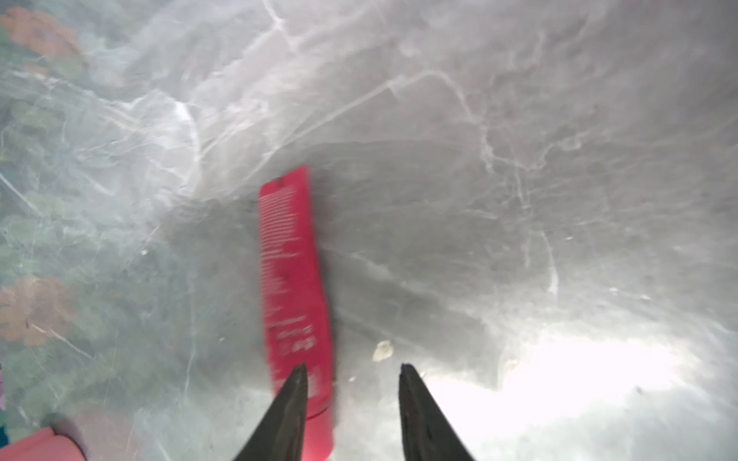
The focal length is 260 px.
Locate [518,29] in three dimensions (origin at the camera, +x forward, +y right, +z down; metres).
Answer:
(0.123, 0.077, -0.091)

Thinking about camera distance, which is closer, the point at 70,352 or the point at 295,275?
the point at 295,275

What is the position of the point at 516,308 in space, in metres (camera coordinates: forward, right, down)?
(0.122, 0.074, 0.034)

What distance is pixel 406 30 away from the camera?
14.2cm

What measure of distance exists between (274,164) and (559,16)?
16.5cm

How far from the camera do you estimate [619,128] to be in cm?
10.9

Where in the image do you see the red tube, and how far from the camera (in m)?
[293,279], 0.142 m

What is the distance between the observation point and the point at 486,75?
0.418 feet

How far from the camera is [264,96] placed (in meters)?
0.17

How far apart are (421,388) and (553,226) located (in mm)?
91

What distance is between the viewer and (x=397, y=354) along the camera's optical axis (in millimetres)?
141

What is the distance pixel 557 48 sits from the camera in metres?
0.12

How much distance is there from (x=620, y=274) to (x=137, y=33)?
37.0 centimetres

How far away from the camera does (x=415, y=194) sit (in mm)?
139

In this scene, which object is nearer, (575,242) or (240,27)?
(575,242)

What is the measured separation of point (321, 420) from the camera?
0.454 ft

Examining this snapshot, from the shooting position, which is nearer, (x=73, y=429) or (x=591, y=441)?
(x=591, y=441)

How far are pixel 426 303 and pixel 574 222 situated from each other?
0.246 ft
